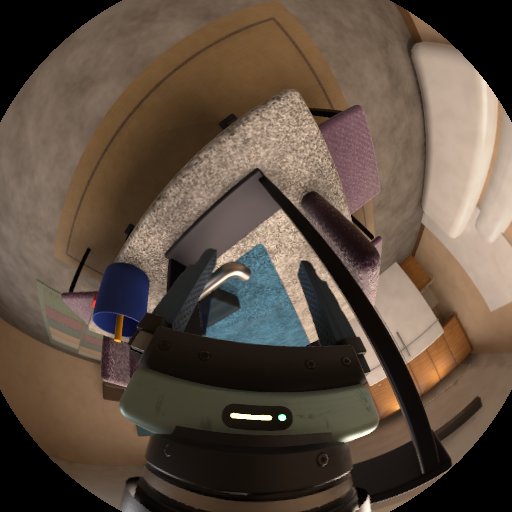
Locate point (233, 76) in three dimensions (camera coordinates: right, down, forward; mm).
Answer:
(-114, -910, 539)

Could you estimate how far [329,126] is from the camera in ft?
1.457

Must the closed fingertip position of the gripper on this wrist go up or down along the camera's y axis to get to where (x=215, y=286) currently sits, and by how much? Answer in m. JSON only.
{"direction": "down", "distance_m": 0.022}

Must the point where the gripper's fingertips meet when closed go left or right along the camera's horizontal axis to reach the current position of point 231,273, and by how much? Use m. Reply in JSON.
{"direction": "left", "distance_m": 0.023}

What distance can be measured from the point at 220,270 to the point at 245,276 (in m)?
0.024

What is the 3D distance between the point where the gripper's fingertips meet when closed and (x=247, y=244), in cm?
23.3

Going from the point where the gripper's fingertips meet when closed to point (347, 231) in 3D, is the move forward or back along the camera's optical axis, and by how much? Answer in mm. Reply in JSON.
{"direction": "forward", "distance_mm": 82}

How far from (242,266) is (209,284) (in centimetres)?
3.5

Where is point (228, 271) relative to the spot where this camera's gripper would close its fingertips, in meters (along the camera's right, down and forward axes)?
(-0.026, 0.007, -0.020)

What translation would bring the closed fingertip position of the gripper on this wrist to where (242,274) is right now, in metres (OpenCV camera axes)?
(-0.014, 0.010, -0.014)

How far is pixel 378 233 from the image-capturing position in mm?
1944

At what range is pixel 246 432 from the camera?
0.091 ft

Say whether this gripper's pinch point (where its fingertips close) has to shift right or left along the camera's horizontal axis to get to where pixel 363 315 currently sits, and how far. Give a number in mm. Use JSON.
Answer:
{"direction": "right", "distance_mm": 77}

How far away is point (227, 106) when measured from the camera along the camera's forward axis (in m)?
0.662

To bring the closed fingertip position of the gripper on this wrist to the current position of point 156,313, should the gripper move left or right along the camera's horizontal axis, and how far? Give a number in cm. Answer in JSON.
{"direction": "left", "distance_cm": 5.3}

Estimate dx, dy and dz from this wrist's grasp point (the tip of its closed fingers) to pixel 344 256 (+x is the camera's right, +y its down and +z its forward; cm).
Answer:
(14.3, -0.5, 9.3)

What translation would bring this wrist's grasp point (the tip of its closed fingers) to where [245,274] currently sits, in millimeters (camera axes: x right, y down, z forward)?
(-12, 11, -12)

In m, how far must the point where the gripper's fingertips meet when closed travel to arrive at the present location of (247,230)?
0.192

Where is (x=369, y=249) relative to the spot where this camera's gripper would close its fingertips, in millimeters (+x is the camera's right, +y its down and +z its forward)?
(164, -16, 50)
